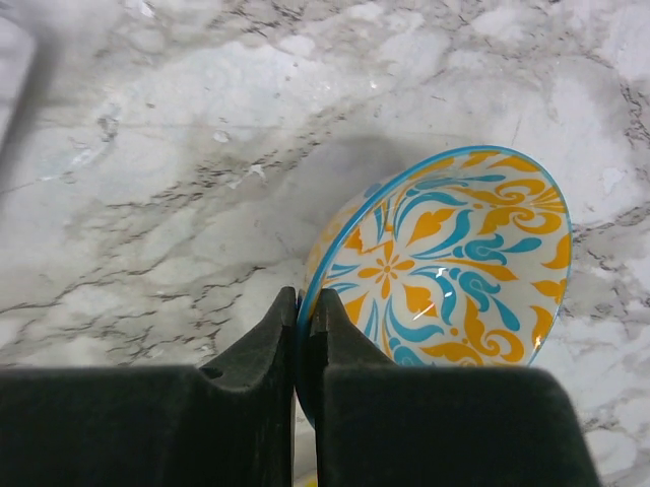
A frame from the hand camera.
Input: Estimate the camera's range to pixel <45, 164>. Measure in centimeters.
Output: 14.8
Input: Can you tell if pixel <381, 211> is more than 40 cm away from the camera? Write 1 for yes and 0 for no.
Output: 0
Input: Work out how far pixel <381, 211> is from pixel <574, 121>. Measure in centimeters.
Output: 11.5
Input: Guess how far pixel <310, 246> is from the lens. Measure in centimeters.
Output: 18.5
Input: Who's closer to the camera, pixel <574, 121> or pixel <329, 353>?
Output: pixel <329, 353>
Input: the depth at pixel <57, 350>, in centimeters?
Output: 17.3
